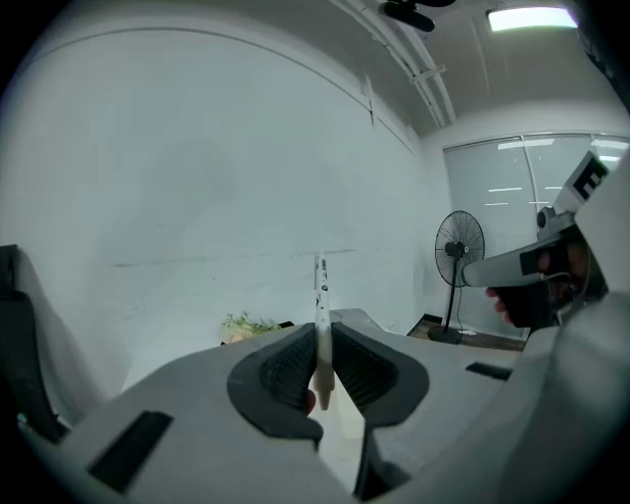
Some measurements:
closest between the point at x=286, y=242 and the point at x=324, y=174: point at x=286, y=242
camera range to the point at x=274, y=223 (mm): 573
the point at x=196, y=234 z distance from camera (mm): 418
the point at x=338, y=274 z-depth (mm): 781
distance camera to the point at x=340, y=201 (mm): 773
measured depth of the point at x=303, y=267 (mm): 659
